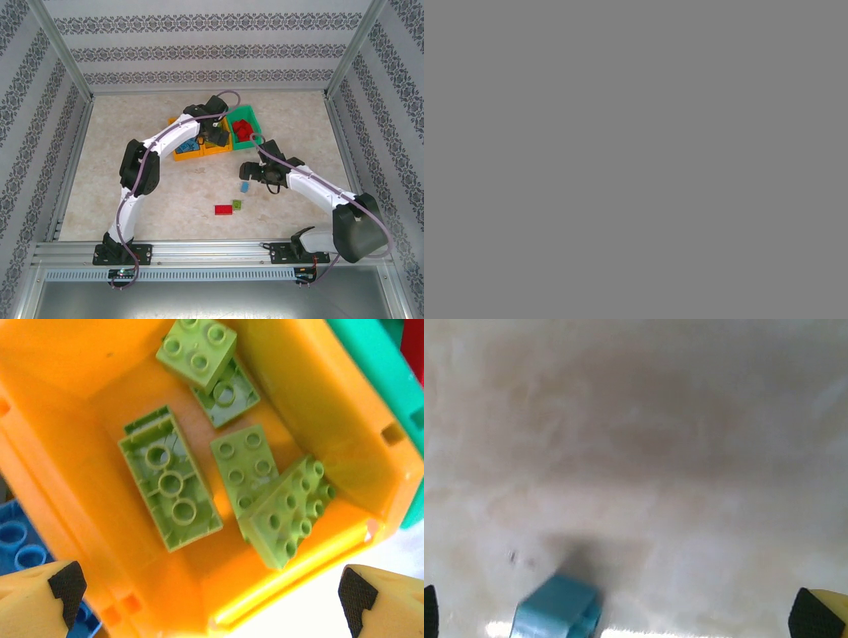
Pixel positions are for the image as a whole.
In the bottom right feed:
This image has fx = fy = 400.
the surface at (575, 480)–the light blue lego near (551, 633) distance (cm): 5.6
the light blue lego near (551, 633) depth value (cm): 12.9
range the surface at (512, 422) to the surface at (540, 378) (cm): 2.2
depth reading for the surface at (540, 378) (cm): 15.4
camera range to the surface at (747, 465) (cm): 14.2
the surface at (512, 422) range from camera (cm): 15.8
the surface at (509, 400) observed depth (cm): 15.7
